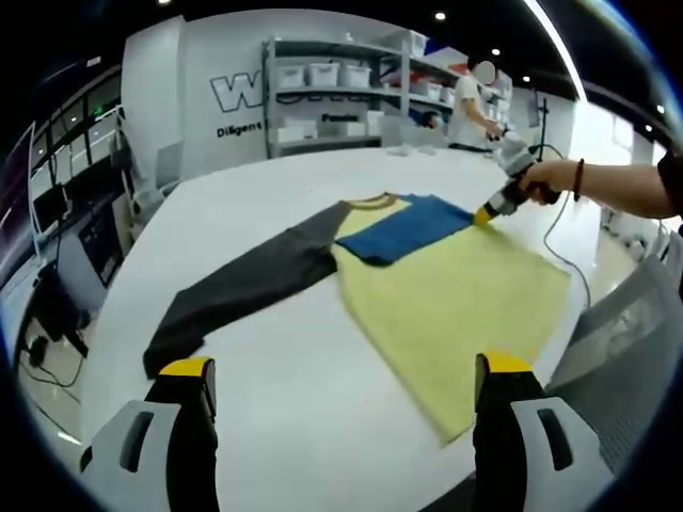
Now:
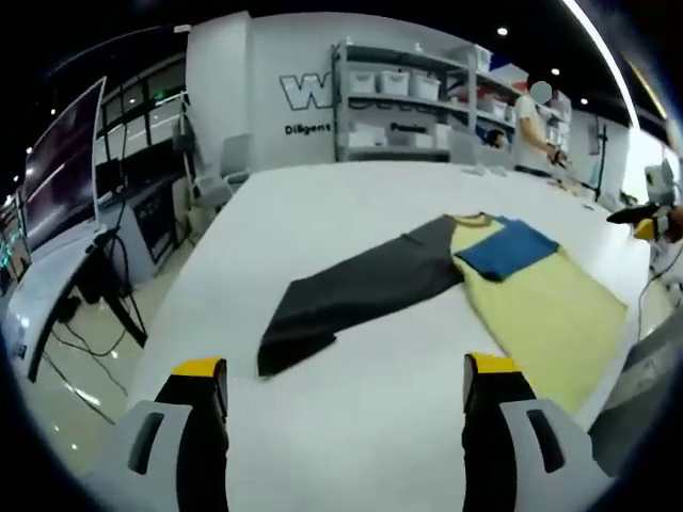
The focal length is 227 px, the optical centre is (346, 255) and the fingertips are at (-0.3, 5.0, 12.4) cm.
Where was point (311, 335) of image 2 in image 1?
[184, 340]
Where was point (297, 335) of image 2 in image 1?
[174, 341]
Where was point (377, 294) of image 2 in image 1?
[248, 293]
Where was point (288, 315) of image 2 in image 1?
[169, 323]
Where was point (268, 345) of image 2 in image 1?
[152, 353]
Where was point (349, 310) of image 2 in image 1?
[219, 312]
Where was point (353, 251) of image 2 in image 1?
[240, 251]
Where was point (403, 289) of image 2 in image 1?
[274, 284]
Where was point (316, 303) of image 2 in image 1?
[192, 309]
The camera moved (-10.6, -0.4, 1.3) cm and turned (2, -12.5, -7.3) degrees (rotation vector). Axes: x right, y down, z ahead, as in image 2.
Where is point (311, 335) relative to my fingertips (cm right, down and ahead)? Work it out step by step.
In image 1: (184, 340)
Lens distortion: too large to triangulate
Estimated depth: about 20.9 cm
Right of the camera: about -3.4 cm
Down from the camera: about 7.7 cm
From the fingertips = (right, down, depth) - fingertips = (-3.4, 7.7, 20.9) - (-0.3, 5.0, 12.4) = (-3.1, 2.7, 8.5) cm
If I closed now, would that point be between the fingertips? no
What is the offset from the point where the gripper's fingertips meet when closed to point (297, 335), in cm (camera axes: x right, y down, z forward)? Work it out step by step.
In image 1: (174, 341)
Lens distortion: too large to triangulate
Estimated depth: about 20.6 cm
Right of the camera: about -4.7 cm
Down from the camera: about 7.7 cm
From the fingertips = (right, down, depth) - fingertips = (-4.7, 7.7, 20.6) - (-0.3, 5.0, 12.4) = (-4.4, 2.7, 8.2) cm
If I closed now, would that point be between the fingertips? no
